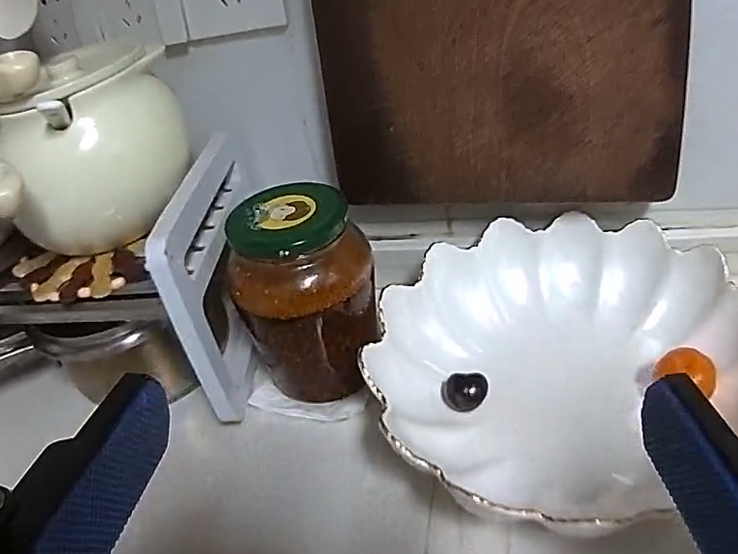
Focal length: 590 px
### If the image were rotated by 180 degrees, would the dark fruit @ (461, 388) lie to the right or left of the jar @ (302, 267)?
left

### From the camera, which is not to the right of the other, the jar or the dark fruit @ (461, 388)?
the jar

